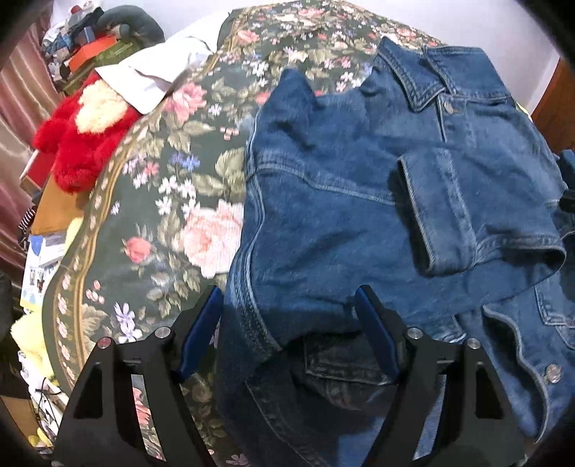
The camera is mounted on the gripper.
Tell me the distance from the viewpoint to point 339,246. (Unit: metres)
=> It's 0.144 m away.
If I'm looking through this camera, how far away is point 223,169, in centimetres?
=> Looks like 17.0 cm.
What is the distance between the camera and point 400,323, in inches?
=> About 3.0 in from the camera.
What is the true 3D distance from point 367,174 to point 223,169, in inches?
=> It's about 4.8 in.
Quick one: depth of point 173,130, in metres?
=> 0.171 m from the camera.
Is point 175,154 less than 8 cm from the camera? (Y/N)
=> N
